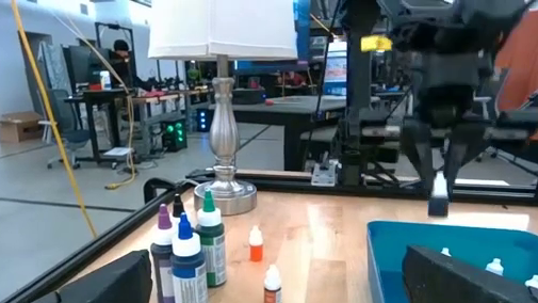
To tow the teal tray @ x=477, y=244 closer to the centre of the photo, which side of it should the rope be tied to, right or left?
A) right B) left
B)
Which way must the camera pan, right or left, for the teal tray @ x=477, y=244 to arrive at the middle of the frame?
A) left B) right
B)
